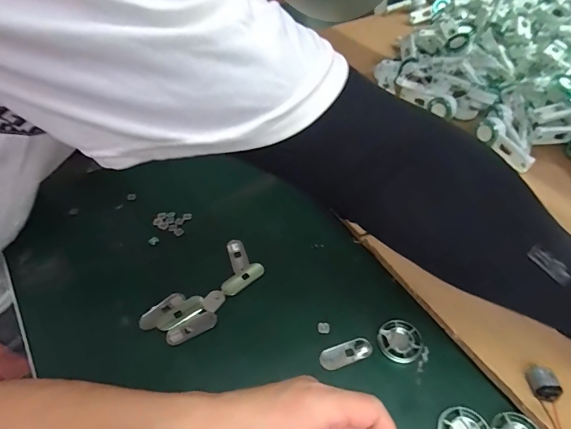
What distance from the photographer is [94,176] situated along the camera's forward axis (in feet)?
1.782

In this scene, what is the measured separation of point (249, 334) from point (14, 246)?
0.296 m

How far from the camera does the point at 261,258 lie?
0.436 m

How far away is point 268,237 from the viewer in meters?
0.457

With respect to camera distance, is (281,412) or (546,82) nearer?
(281,412)

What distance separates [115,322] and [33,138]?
19.6 centimetres

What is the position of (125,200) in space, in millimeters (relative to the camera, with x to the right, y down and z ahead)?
(-212, -19, 506)

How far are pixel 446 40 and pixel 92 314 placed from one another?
26.42 inches

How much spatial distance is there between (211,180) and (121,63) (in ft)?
1.125

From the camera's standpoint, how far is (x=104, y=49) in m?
0.168

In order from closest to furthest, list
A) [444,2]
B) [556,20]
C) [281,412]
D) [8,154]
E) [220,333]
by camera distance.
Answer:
[281,412] → [8,154] → [220,333] → [556,20] → [444,2]

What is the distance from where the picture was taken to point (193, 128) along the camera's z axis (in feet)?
0.647

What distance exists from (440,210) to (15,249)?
17.97 inches

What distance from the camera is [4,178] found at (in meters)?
0.315

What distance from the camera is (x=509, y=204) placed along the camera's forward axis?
243 mm

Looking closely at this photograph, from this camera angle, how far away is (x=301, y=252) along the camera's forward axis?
0.444 m

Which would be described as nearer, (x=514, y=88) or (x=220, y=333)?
(x=220, y=333)

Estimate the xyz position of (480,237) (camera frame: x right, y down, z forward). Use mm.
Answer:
(130, 15, 255)

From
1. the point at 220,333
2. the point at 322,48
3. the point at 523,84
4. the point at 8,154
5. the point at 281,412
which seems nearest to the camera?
the point at 322,48

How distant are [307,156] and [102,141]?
115 millimetres

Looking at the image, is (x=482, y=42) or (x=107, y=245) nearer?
(x=107, y=245)

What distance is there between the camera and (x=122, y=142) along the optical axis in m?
0.212

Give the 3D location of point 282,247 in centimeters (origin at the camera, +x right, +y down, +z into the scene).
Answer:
(-0.4, 3.9, 44.7)
